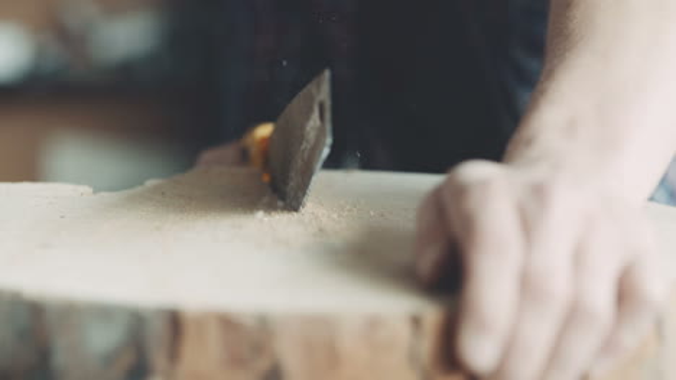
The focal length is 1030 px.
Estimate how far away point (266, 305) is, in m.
0.502
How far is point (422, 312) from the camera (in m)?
0.504
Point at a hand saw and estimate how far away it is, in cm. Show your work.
Pixel: (295, 143)
Edge pixels: (275, 192), (327, 70)
Size in the image = sqrt((327 - 275)**2 + (192 - 70)**2) = 133 px
Real size ~ 8.5 cm
Distance = focal length * real size / size in the image = 1030 * 8.5 / 133 = 65.8 cm
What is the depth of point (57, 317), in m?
0.519
